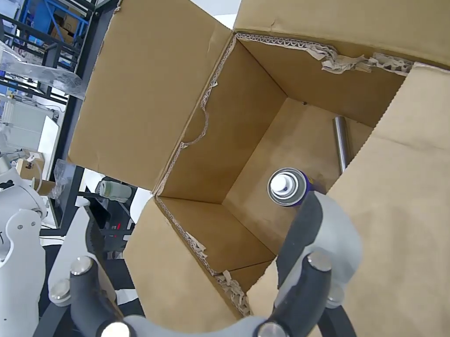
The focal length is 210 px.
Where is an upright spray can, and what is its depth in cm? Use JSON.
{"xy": [286, 187], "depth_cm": 22.0}
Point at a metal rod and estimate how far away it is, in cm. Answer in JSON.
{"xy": [340, 142], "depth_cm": 27.4}
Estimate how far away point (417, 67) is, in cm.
11.5
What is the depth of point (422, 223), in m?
0.106
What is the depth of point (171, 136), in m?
0.283
